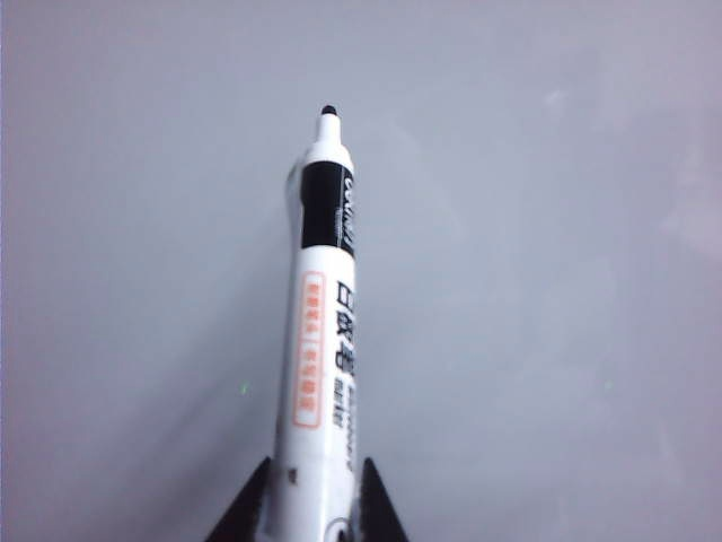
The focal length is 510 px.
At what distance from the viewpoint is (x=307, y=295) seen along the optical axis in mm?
102

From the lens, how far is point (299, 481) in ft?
0.27

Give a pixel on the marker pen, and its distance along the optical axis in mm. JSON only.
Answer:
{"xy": [322, 340], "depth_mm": 98}

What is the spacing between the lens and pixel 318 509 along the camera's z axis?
7.9 cm

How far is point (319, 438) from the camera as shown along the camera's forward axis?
8.8 cm

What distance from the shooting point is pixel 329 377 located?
3.77 inches

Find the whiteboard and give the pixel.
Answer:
(542, 283)

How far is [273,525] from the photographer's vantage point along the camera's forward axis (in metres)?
0.08

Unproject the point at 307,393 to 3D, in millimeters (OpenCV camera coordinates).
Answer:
(-11, 22, 92)

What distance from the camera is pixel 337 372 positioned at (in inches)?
3.84

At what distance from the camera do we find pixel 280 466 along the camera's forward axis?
0.285 feet

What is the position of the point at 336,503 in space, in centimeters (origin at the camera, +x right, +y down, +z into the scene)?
(-0.5, 3.7, 8.1)
